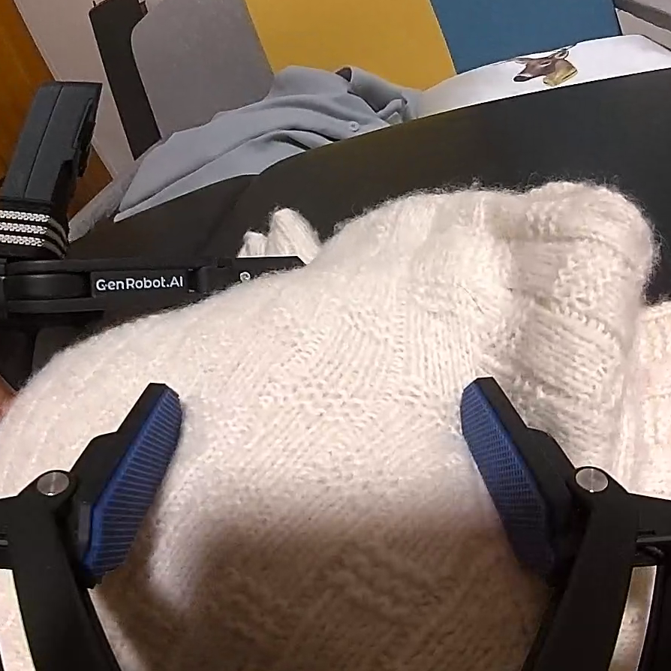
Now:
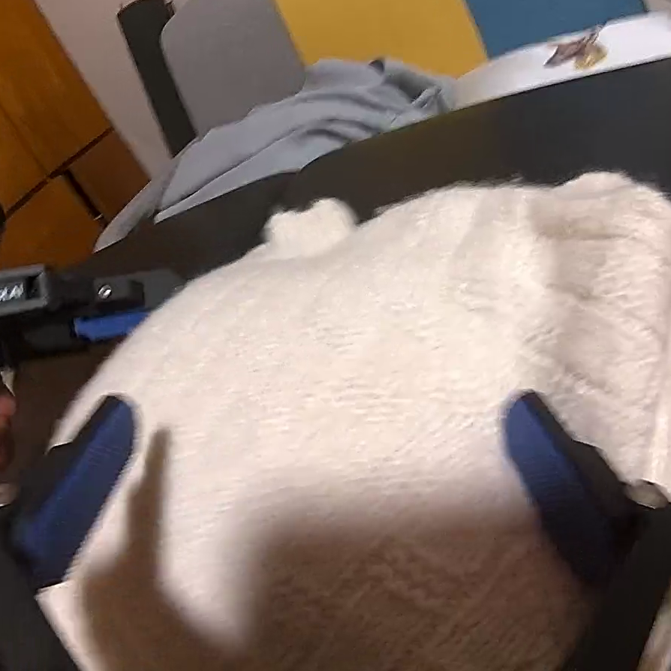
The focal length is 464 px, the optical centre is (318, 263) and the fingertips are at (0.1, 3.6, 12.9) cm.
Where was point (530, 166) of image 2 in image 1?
[492, 176]
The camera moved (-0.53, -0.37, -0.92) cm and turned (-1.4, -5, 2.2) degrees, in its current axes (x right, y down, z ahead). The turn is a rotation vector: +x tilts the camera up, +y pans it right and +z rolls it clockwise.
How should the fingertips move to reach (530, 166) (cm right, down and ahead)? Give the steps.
Match in image 1: (492, 176)
Lens distortion: too large to triangulate
Depth by eye ~ 28.2 cm
Right of the camera ~ 14.2 cm
Down from the camera ~ -6.5 cm
Offset = (right, down, depth) - fingertips = (14.2, -6.5, 28.2) - (0.1, 3.6, 12.9) = (14.1, -10.1, 15.3) cm
If I closed now, would that point be between the fingertips? no
